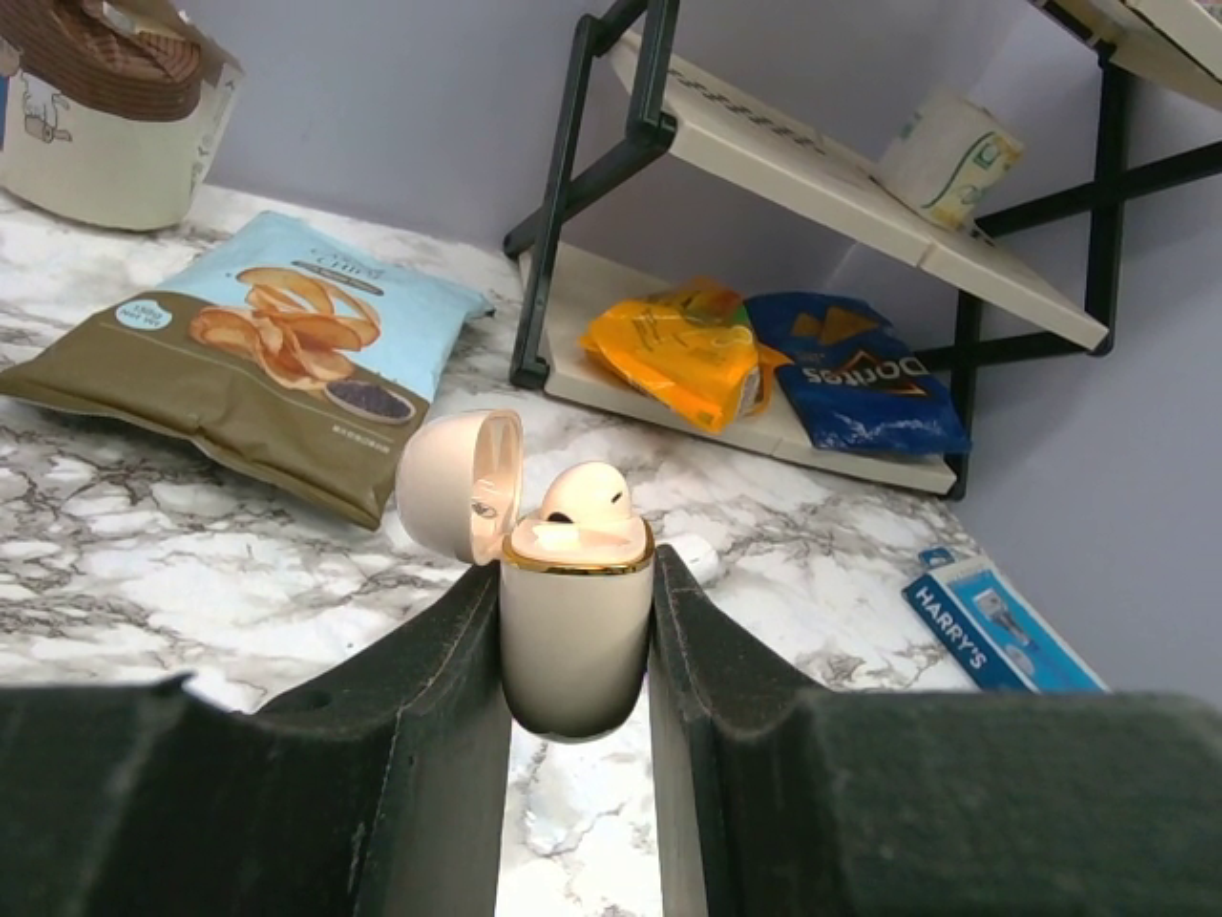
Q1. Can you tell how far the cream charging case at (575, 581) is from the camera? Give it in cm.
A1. I'd say 11.6 cm.

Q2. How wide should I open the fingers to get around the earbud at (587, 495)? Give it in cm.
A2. Close to 1.5 cm.

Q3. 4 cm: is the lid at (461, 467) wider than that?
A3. No

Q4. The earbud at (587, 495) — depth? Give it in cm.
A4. Somewhere near 13.7 cm.

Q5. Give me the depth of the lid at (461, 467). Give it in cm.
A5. The lid at (461, 467) sits about 13.6 cm away.

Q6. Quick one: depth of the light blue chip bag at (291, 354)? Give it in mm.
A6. Approximately 443 mm.

